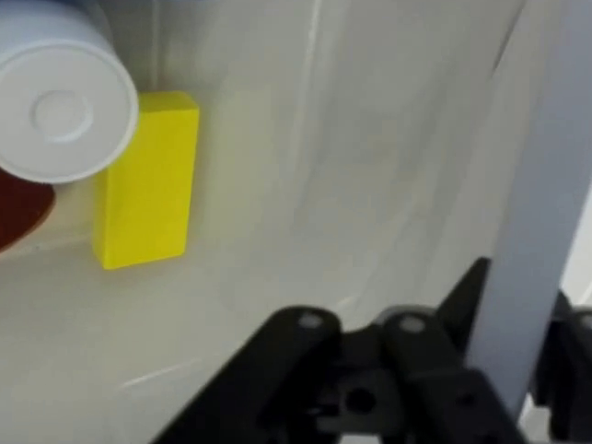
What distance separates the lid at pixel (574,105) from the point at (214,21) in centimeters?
Around 14.3 cm, point to point.
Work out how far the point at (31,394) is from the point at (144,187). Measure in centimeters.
The distance is about 10.8 cm.
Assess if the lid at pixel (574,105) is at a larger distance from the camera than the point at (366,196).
No
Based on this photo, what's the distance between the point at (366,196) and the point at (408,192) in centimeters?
They're about 2.5 cm apart.
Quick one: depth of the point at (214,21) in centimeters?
About 22.2 cm from the camera.
